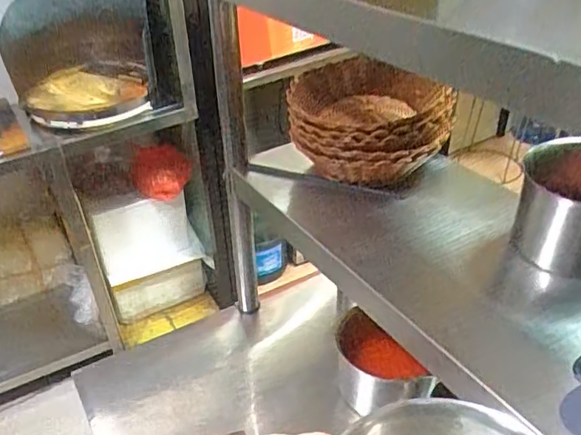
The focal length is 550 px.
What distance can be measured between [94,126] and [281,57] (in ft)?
1.97

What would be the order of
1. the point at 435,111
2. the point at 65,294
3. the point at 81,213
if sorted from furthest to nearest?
1. the point at 65,294
2. the point at 81,213
3. the point at 435,111

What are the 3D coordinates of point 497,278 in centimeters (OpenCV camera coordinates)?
(23.6, 7.2, 66.5)

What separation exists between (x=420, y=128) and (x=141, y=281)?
158.1 centimetres

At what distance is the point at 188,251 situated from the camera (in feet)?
6.76

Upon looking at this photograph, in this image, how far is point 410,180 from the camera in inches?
30.68

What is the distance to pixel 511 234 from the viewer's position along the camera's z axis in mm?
653

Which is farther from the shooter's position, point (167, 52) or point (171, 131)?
point (171, 131)

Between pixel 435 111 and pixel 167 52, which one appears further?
pixel 167 52

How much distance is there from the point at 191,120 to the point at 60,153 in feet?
1.24

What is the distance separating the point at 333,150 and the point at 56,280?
1.58m

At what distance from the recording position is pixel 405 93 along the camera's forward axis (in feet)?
2.73

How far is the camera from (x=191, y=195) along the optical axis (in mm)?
1911

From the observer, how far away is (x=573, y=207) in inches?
23.35

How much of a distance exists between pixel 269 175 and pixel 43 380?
4.667 ft

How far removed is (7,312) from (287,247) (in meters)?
1.11

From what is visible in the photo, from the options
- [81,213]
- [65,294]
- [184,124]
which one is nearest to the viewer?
[184,124]

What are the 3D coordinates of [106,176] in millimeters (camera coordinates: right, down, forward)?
(-583, -131, 1701)

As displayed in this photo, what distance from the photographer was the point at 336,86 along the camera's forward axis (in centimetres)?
81.3

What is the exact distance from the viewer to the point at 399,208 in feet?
2.37

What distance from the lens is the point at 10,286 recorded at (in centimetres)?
192.8

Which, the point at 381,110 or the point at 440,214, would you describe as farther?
the point at 381,110

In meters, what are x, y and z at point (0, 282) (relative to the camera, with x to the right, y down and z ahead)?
(-1.082, 0.238, 1.917)
